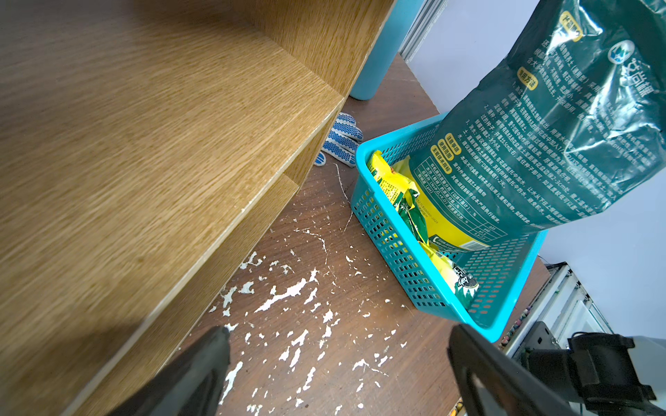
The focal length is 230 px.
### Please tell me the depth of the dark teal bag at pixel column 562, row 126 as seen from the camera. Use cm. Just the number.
23.9

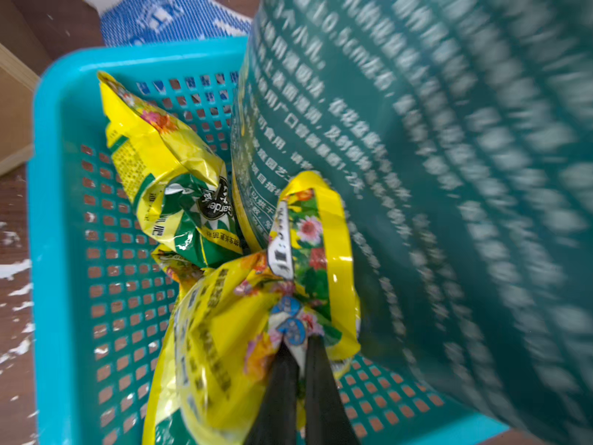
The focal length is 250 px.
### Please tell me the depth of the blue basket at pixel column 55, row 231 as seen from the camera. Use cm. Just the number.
12.8

